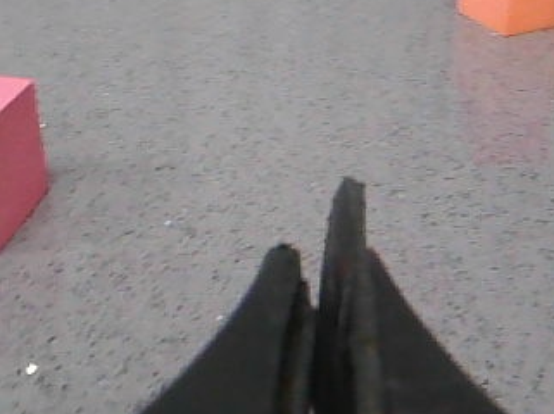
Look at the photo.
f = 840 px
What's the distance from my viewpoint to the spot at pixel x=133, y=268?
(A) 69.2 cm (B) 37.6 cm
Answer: (B) 37.6 cm
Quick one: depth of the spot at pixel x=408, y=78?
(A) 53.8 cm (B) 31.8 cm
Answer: (A) 53.8 cm
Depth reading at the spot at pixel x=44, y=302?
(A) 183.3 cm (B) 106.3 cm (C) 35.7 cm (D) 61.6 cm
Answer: (C) 35.7 cm
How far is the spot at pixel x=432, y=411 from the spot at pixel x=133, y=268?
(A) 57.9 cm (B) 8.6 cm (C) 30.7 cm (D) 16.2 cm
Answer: (C) 30.7 cm
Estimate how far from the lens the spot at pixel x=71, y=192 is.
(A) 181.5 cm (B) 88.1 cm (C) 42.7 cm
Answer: (C) 42.7 cm
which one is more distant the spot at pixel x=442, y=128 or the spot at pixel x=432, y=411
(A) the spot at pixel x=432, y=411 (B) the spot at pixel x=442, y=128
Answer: (B) the spot at pixel x=442, y=128
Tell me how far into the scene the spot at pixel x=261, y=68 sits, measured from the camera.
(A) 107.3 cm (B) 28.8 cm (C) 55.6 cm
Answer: (C) 55.6 cm
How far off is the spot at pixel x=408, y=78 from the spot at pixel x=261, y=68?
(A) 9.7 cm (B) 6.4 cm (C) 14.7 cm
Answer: (A) 9.7 cm
